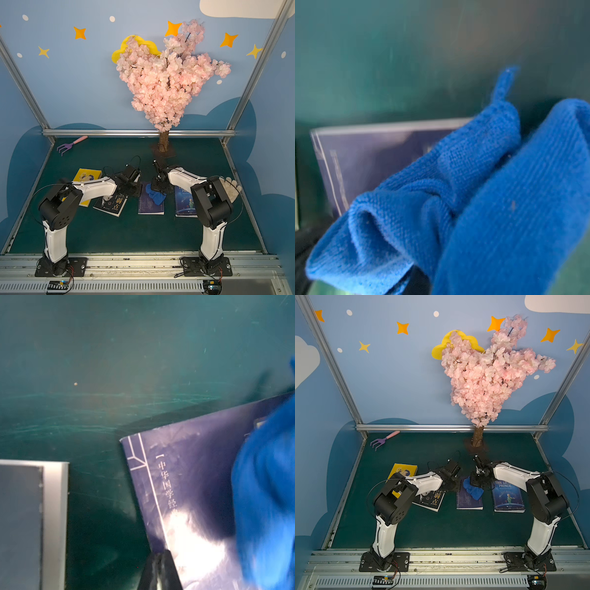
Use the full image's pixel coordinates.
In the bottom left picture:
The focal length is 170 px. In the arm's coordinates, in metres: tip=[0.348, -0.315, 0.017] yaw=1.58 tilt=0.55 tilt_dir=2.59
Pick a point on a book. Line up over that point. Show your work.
Book: at (195, 477)
Where the gripper would land: (161, 545)
Offset right in the picture ≈ 0.019 m
Offset up in the picture ≈ 0.036 m
Picture right, in the arm's axes = (cos(yaw), sin(yaw)) = (cos(1.58), sin(1.58)) = (-0.009, 1.000)
Picture up, in the arm's axes = (-sin(yaw), cos(yaw)) = (-1.000, -0.009)
Move = offset right × picture right + offset up × picture up = 0.019 × (-0.009, 1.000) + 0.036 × (-1.000, -0.009) = (-0.036, 0.019) m
Target = tip + move = (0.348, -0.315) + (-0.036, 0.019) = (0.312, -0.296) m
Length of the move = √((-0.036)² + 0.019²) = 0.041 m
Lined up to begin with (within 0.02 m)? 0.041 ≥ 0.02, so no
